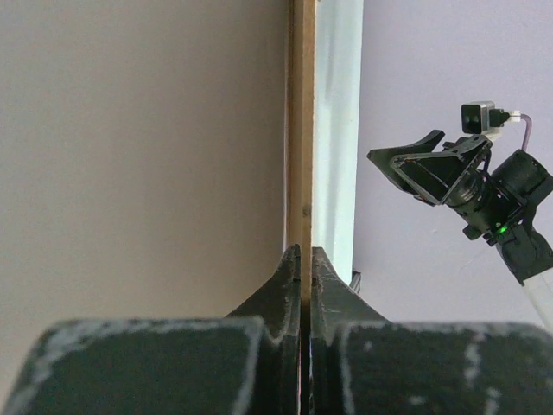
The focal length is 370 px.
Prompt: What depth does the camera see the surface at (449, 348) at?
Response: About 3.1 cm.

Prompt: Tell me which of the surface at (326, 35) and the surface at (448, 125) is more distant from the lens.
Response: The surface at (448, 125).

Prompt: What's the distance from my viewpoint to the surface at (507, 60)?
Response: About 64.2 cm.

